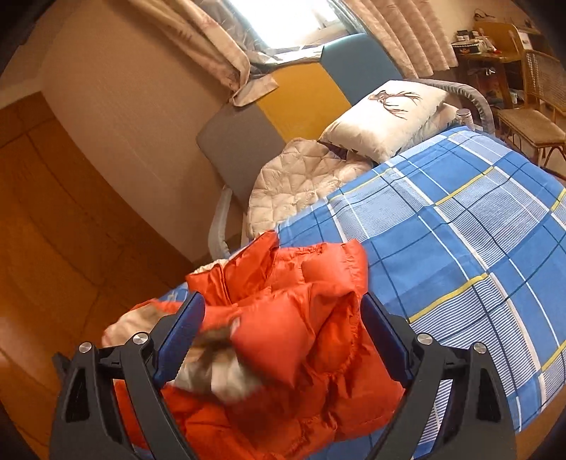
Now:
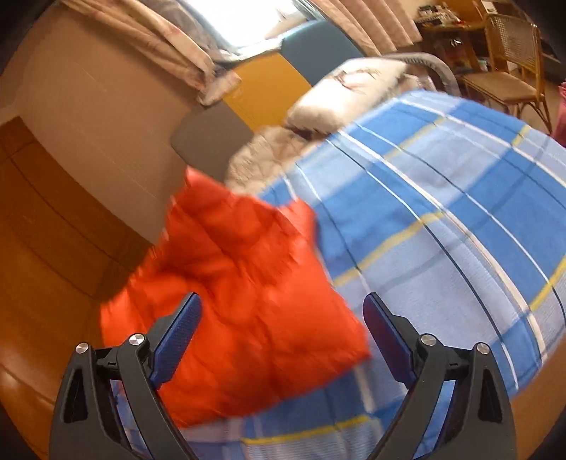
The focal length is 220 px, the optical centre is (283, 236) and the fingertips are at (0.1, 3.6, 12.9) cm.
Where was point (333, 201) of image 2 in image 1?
[383, 242]
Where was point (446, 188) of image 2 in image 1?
[491, 248]
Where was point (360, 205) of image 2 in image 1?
[410, 251]
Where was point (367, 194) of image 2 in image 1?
[417, 240]
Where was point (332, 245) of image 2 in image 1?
[382, 290]
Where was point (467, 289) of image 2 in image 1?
[499, 350]
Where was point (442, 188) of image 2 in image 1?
[487, 247]
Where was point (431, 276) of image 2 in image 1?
[470, 334]
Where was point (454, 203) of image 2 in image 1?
[497, 265]
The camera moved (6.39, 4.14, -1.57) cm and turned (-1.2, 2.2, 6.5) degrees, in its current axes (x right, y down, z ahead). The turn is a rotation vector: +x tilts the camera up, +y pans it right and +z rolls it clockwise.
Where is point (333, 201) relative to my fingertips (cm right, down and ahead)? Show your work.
In image 1: (383, 242)
Lens distortion: too large to triangulate
Depth by eye ≈ 34.4 cm
Right of the camera ≈ 8.2 cm
Down from the camera ≈ -5.6 cm
Offset = (right, down, depth) − fingertips = (8.2, -5.6, 34.4) − (0.1, 3.6, 12.9) = (8.1, -9.2, 21.5) cm
Between the fingers? no
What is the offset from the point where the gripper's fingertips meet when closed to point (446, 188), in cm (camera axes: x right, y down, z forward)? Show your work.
In image 1: (491, 248)
Lens distortion: too large to triangulate
Depth by eye ≈ 21.6 cm
Right of the camera ≈ 20.7 cm
Down from the camera ≈ -6.0 cm
Offset = (right, down, depth) − fingertips = (20.7, -6.0, 21.6) − (0.1, 3.6, 12.9) = (20.6, -9.6, 8.7) cm
Between the fingers? no
